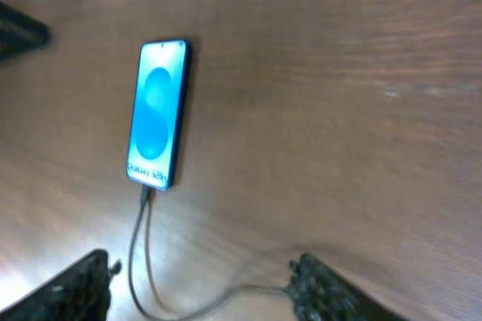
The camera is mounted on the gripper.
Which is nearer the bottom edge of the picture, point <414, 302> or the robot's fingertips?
Point <414, 302> is closer to the bottom edge than the robot's fingertips.
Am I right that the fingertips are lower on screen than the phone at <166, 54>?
Yes.
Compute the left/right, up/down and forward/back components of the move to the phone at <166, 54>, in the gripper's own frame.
Move 0.043m to the left, 0.045m up and 0.257m forward.
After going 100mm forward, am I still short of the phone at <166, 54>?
yes
